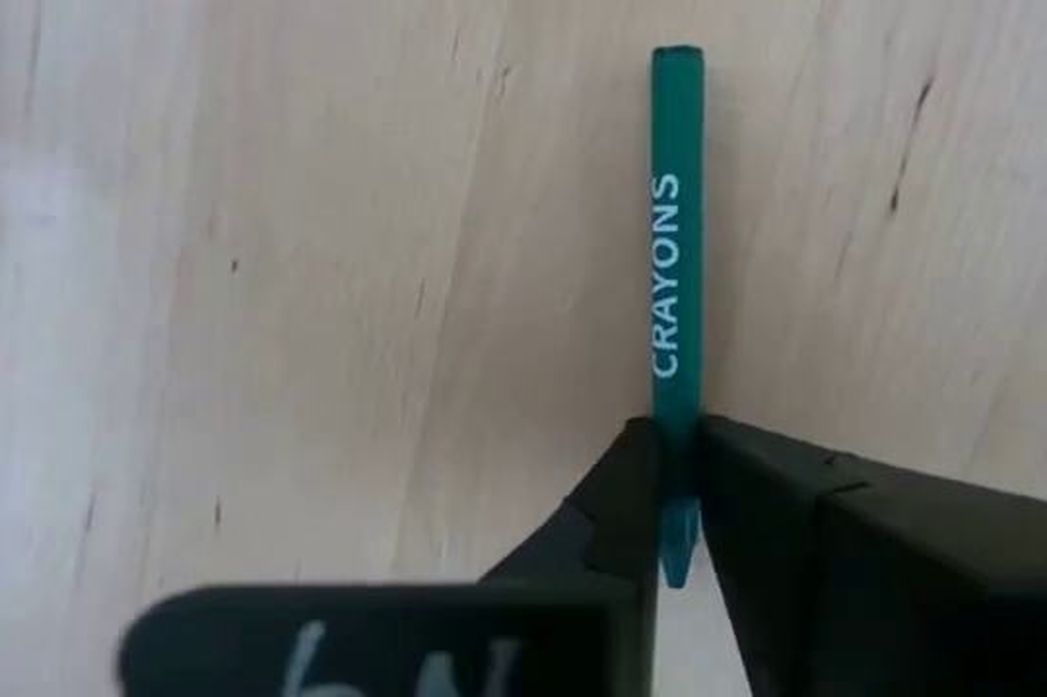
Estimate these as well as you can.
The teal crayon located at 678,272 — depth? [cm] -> 9 cm
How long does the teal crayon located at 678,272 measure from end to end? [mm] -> 82 mm
